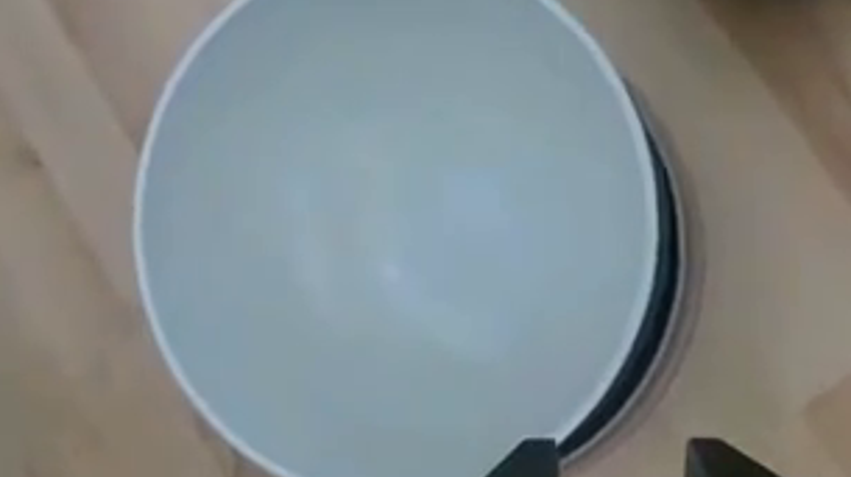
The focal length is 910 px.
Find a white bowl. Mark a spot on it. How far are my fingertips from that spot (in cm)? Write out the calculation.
Where the fingertips would meet: pixel (637, 474), depth ≈ 10.9 cm
White bowl: pixel (397, 210), depth ≈ 28.4 cm
Ahead = object depth − fingertip depth = 28.4 − 10.9 = 17.5 cm
Right of the fingertips ≈ -5.8 cm
Down from the fingertips ≈ -5.3 cm
Straight-line distance = √(ahead² + right² + down²) = √(17.5² + (-5.8)² + (-5.3)²) = 19.2 cm
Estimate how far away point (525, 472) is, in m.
0.095
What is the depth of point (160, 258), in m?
0.254
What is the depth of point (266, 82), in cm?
25.8
